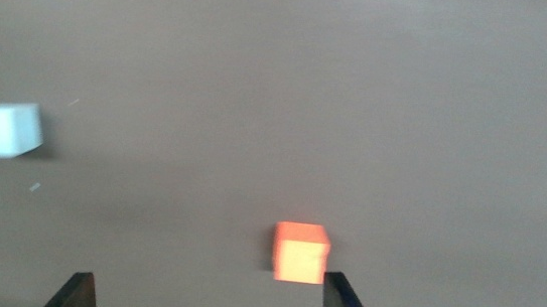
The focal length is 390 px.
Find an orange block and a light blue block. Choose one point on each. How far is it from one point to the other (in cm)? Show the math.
Orange block: pixel (301, 245), depth ≈ 55.6 cm
Light blue block: pixel (4, 129), depth ≈ 52.3 cm
Gap in the image plane ≈ 43.9 cm
Depth gap = 55.6 − 52.3 = 3.3 cm
Total distance = √(gap in the image plane² + depth gap²) = √(43.9² + 3.3²) = 44.0 cm
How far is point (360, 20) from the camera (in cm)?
51.9
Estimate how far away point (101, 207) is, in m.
0.612
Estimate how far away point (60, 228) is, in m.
0.626
